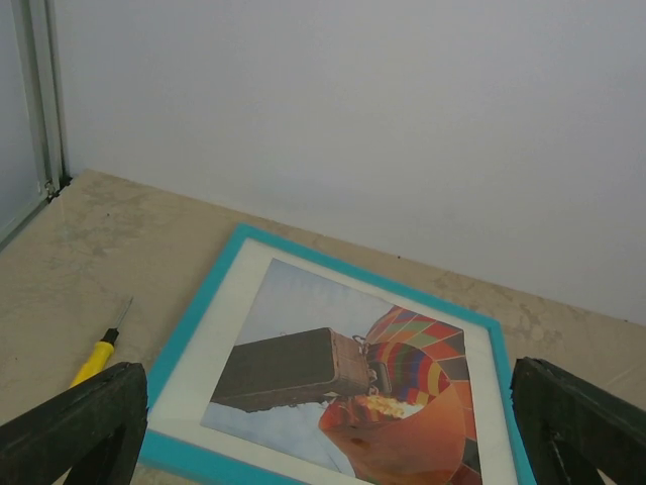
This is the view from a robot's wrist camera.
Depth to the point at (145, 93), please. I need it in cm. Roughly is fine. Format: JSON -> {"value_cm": 52}
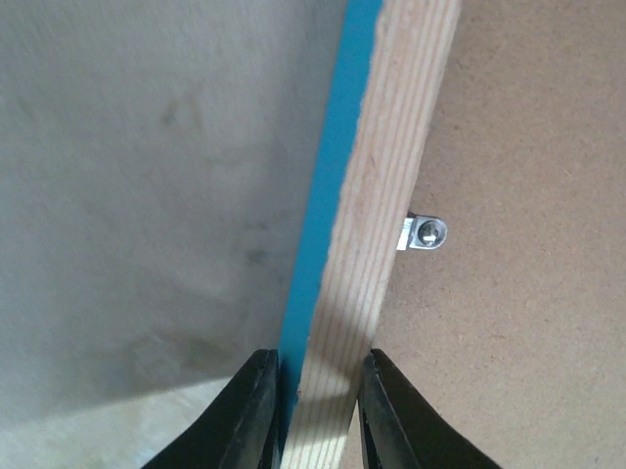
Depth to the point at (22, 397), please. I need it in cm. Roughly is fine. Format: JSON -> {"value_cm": 9}
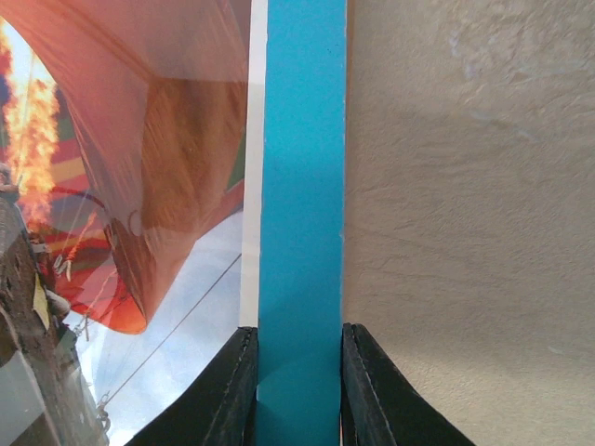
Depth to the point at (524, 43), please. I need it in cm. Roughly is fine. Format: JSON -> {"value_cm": 13}
